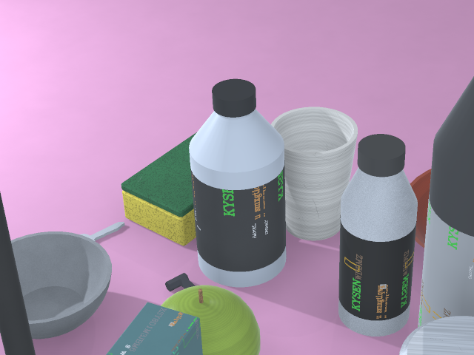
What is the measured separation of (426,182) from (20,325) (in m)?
0.376

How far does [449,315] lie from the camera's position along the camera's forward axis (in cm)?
59.5

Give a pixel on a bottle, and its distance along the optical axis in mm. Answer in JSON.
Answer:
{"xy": [238, 190], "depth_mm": 703}

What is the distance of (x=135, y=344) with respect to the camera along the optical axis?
22.60 inches

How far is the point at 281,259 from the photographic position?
2.502 ft

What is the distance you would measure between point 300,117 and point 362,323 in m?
0.176

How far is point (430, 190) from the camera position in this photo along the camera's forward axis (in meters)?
0.578

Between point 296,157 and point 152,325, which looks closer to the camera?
point 152,325

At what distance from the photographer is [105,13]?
114.0 centimetres

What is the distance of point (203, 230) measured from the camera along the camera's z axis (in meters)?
0.740

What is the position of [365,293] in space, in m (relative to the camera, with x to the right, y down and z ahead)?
(0.087, 0.079, 0.686)

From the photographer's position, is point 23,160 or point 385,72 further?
point 385,72

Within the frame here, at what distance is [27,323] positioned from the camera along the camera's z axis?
0.578 metres

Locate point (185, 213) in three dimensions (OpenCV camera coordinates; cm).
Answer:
(-3.9, 2.7, 77.9)

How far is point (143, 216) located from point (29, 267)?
0.101 meters

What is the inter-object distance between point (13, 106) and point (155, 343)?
47.0 centimetres

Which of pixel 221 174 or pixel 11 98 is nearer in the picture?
pixel 221 174

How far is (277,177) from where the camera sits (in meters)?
0.715
